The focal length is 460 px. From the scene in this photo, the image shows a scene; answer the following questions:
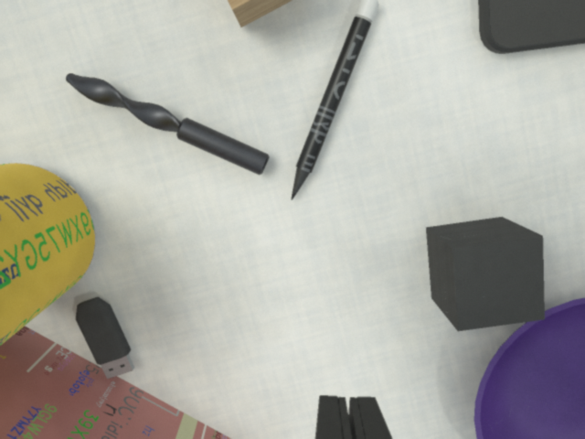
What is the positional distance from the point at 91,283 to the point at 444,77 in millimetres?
194

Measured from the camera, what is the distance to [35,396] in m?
0.20

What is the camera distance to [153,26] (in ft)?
0.67

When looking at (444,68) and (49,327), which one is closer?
(444,68)

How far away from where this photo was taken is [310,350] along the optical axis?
0.24 meters

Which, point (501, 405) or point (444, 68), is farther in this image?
point (501, 405)

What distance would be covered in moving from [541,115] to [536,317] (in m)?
0.09

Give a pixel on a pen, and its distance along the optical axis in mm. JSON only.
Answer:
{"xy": [335, 91], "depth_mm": 203}

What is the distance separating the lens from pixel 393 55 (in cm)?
20.8

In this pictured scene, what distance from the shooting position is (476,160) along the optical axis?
219mm

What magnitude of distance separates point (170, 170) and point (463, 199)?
140 mm

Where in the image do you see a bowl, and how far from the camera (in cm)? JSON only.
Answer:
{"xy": [537, 380], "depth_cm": 24.0}

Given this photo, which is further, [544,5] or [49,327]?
[49,327]

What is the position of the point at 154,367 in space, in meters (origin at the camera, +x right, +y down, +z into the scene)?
(-0.071, 0.076, 0.239)

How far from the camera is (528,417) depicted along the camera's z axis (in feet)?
0.80

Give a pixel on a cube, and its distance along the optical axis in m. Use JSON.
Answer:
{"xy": [486, 273], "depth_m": 0.192}

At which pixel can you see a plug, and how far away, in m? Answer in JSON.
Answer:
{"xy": [104, 337], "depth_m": 0.226}

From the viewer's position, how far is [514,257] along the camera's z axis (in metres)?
0.19

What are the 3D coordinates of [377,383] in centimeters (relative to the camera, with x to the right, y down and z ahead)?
(4.5, 8.6, 24.4)

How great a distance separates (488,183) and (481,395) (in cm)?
10.1

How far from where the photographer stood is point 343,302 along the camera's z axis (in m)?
0.23
